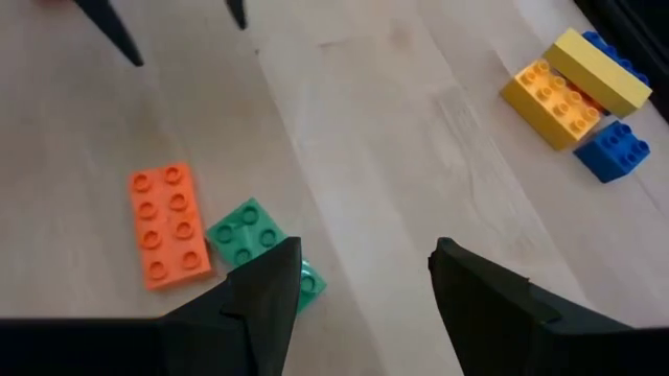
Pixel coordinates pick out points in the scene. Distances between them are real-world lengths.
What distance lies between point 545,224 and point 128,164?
27.3 cm

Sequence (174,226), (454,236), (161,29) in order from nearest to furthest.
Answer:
1. (174,226)
2. (454,236)
3. (161,29)

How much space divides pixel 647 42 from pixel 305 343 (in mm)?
361

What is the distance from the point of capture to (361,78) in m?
0.250

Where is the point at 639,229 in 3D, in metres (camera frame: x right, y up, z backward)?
(0.218, -0.027, -0.240)

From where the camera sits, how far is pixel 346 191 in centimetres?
21.8

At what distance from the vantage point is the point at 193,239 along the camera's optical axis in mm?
176

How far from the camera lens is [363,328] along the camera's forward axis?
191mm

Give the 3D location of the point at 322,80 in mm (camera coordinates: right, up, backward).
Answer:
(-9, 79, -244)

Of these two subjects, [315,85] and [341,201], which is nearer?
[341,201]

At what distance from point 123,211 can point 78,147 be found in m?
0.051

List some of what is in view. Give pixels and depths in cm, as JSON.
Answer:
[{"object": "green block", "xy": [251, 239], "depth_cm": 17.9}, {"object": "orange block", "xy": [166, 226], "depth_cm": 17.5}]

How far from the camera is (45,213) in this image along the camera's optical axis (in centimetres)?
18.7

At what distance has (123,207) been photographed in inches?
7.65

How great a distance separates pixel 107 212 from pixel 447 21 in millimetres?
288

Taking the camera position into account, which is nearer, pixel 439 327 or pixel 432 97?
pixel 439 327

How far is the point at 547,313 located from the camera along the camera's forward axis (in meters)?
0.060

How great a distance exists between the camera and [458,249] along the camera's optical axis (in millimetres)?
94
